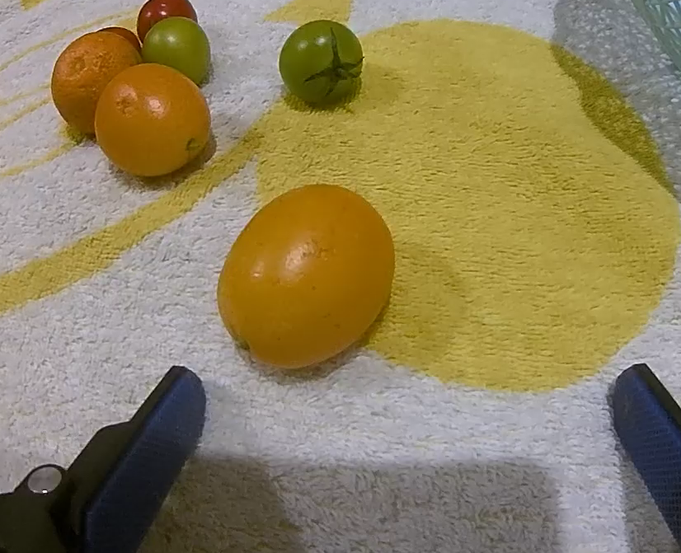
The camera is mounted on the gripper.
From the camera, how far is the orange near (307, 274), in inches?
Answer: About 3.9 inches
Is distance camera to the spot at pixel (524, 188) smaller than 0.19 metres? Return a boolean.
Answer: True
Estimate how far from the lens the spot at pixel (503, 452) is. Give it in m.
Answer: About 0.101 metres
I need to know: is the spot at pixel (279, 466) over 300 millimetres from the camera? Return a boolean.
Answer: False
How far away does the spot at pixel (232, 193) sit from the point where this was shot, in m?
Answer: About 0.152 metres
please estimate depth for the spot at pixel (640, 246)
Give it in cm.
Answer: About 12.1 centimetres
